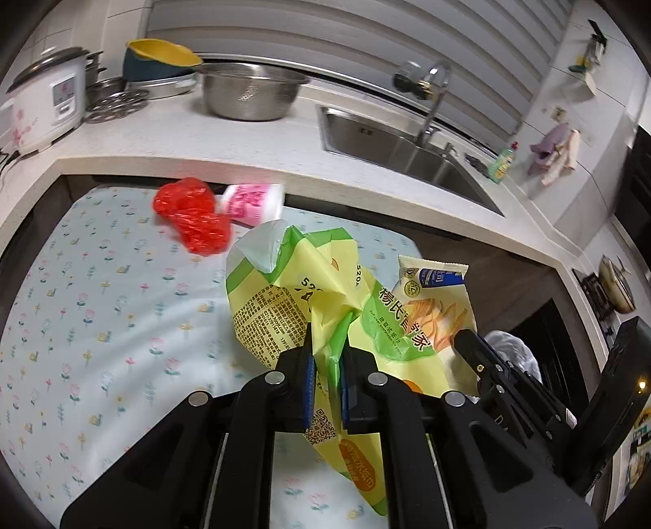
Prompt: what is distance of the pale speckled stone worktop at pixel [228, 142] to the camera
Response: about 38.2 centimeters

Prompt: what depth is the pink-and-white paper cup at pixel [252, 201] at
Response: about 33.6 centimeters

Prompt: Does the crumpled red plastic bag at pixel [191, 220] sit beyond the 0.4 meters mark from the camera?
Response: no

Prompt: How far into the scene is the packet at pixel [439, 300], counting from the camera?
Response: about 18.5 centimeters

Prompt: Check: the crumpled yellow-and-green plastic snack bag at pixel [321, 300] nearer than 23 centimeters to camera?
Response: yes

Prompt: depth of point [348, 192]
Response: about 40.3 centimeters

